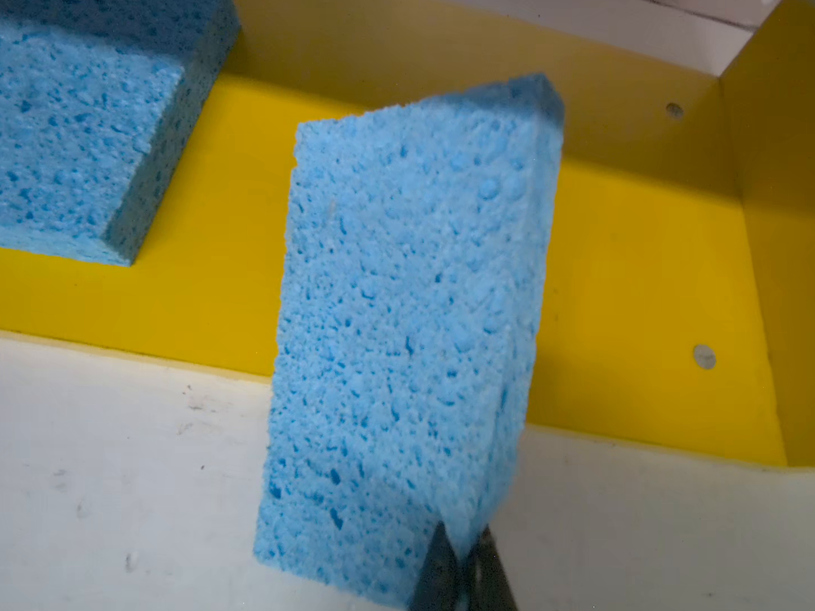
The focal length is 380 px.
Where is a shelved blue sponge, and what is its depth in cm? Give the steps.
Pixel: (420, 216)
Endpoints: (371, 598), (434, 98)
Size in the image = sqrt((434 - 371)^2 + (598 - 98)^2) = 504 px
True size: about 11.6 cm
Depth = focal length * true size / size in the image = 380 * 11.6 / 504 = 8.7 cm
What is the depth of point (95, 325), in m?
0.120
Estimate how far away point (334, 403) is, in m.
0.101
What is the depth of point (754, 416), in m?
0.146
